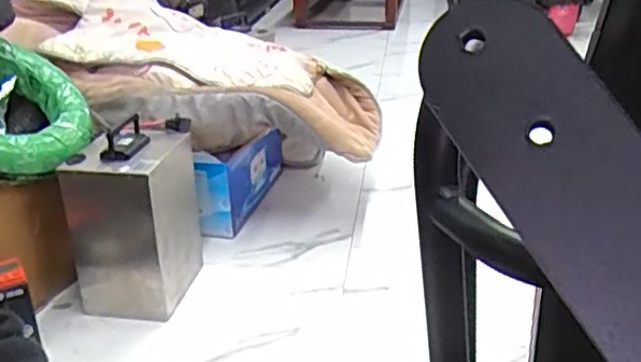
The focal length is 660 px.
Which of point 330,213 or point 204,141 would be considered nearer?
point 204,141

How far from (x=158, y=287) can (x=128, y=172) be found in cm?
23.8

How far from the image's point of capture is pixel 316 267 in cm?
141.6

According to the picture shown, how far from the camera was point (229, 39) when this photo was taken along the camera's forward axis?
163.9 cm

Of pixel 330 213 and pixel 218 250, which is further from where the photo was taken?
pixel 330 213

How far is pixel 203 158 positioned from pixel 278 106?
0.195 metres

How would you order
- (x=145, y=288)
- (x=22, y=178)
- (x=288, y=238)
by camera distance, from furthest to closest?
1. (x=288, y=238)
2. (x=145, y=288)
3. (x=22, y=178)

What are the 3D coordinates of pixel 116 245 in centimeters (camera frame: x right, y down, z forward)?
(-38.7, 12.2, 124.9)

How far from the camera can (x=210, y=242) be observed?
148.6cm

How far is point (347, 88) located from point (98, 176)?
718 mm

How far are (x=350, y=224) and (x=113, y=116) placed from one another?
0.603 m

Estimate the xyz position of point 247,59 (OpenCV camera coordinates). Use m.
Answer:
(-0.178, -0.296, 1.610)

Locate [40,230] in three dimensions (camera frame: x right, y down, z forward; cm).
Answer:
(-53.2, 9.3, 124.8)

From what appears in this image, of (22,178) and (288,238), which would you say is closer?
(22,178)

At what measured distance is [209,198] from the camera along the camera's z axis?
4.859 feet

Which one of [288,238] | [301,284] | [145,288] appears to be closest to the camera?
[145,288]

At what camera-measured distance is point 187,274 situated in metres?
1.371

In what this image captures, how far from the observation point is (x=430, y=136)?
29.2 cm

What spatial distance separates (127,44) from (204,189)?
1.367 feet

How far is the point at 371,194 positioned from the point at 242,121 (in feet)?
1.418

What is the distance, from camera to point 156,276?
125.7 cm

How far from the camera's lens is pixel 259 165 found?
166.8 cm

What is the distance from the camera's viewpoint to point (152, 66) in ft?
5.011
